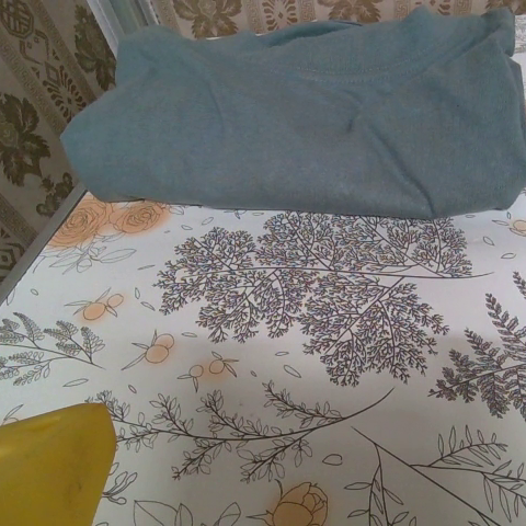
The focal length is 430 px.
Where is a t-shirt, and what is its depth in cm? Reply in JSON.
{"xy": [312, 115], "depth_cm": 22.5}
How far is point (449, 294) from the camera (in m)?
0.190
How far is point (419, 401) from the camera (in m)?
0.161
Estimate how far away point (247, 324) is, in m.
0.195
